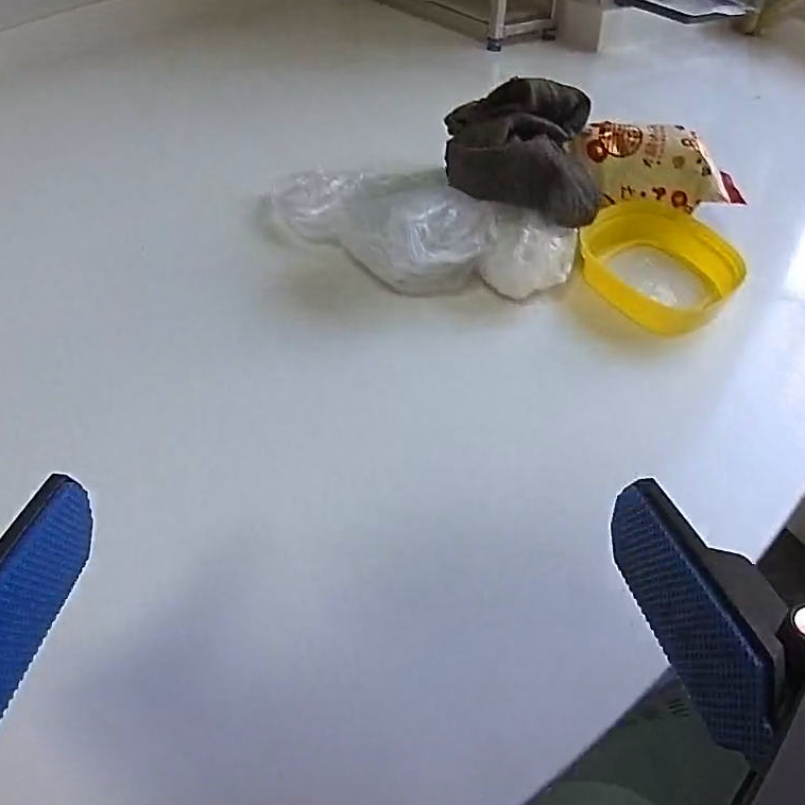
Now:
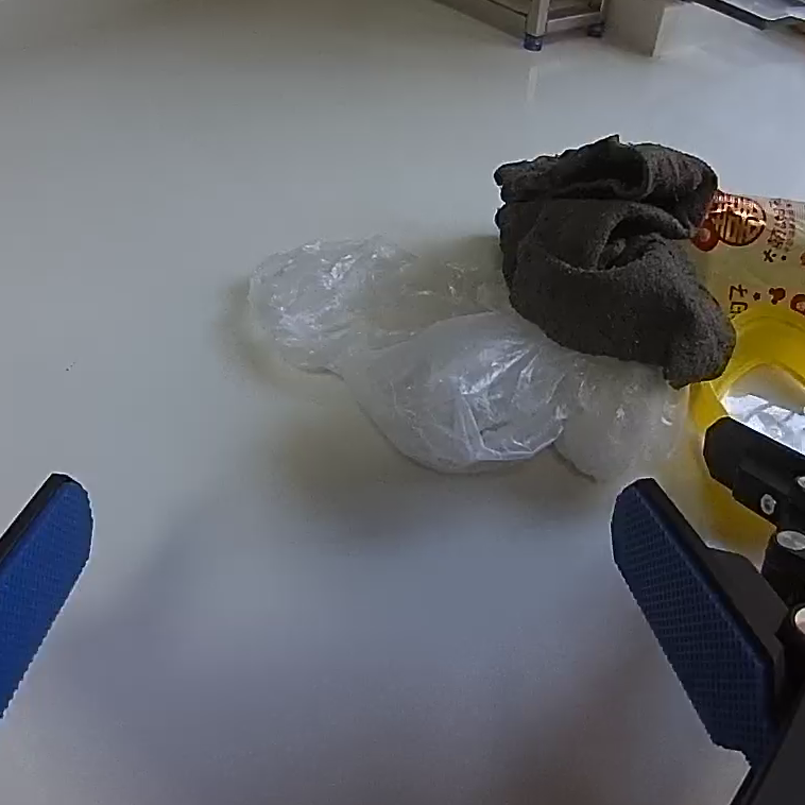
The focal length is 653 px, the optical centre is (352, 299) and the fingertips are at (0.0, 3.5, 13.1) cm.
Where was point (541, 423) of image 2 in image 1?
[465, 245]
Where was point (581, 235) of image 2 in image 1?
[490, 135]
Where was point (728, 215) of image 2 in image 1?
[614, 136]
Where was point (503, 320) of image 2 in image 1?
[442, 191]
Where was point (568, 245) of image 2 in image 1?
[481, 141]
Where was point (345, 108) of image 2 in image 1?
[342, 91]
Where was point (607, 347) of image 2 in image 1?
[505, 196]
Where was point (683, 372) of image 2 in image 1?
[558, 209]
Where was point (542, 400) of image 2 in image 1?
[464, 230]
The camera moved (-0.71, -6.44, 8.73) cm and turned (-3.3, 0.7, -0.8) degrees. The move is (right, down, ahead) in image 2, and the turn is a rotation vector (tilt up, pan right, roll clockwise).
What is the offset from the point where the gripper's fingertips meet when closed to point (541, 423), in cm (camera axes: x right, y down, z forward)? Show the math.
Match in image 1: (465, 245)
Lens distortion: small
Without the rotation = (465, 245) rotated by (3.3, -0.7, 0.8) degrees = (459, 209)
Disparity in y = 209 − 423 = -214 px
Pixels from centre = 209 − 299 = -90 px
Depth = (focal length × move down − pixels from centre × move ahead) ÷ disparity = (653 × (-6.44) − (-90) × 8.73) ÷ (-214) = (-4205.32 − (-785.7)) ÷ (-214) = -3419.62 ÷ (-214) = 16.0 cm
Right of the camera ≈ 4.8 cm
Down from the camera ≈ 3.2 cm
Offset = (right, down, depth) − fingertips = (4.8, 3.2, 16.0) − (0.0, 3.5, 13.1) = (4.8, -0.3, 2.9) cm
Is that point where the fingertips would close? no
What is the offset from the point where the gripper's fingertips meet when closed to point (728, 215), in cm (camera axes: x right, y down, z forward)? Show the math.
Match in image 1: (614, 136)
Lens distortion: too large to triangulate
Estimated depth ≈ 19.8 cm
Right of the camera ≈ 13.0 cm
Down from the camera ≈ -2.9 cm
Offset = (right, down, depth) − fingertips = (13.0, -2.9, 19.8) − (0.0, 3.5, 13.1) = (13.0, -6.4, 6.7) cm
Is that point where the fingertips would close? no
